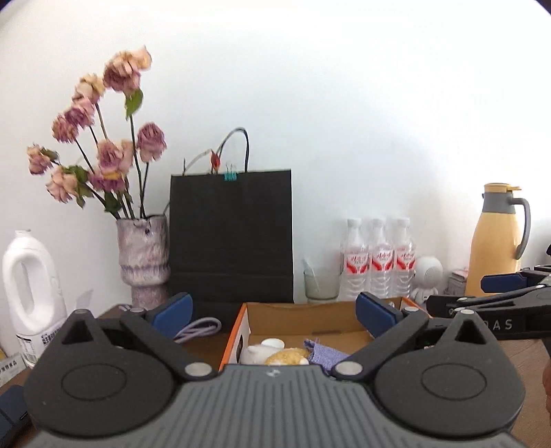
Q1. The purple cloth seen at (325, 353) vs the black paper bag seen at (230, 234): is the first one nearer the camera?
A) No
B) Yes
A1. B)

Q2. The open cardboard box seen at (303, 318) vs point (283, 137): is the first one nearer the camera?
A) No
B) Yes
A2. B)

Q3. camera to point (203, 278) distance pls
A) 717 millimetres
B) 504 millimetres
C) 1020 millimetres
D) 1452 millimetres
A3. B)

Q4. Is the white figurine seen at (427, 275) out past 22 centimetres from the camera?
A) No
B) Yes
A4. B)

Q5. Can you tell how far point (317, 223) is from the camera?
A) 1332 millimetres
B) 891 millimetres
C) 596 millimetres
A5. C)

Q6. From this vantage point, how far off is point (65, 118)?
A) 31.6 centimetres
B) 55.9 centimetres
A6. A)

